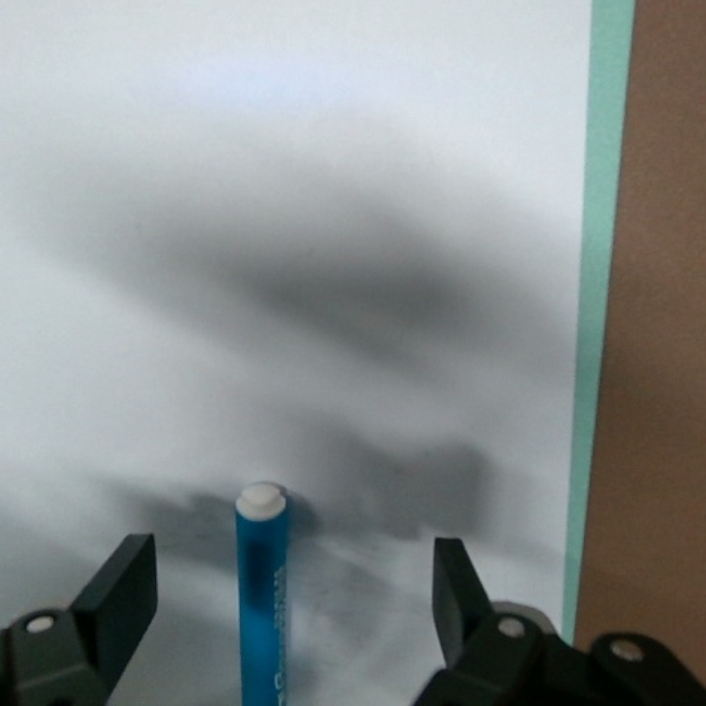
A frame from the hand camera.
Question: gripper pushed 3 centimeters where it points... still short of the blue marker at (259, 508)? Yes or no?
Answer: No

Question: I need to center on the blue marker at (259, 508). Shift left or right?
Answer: Left

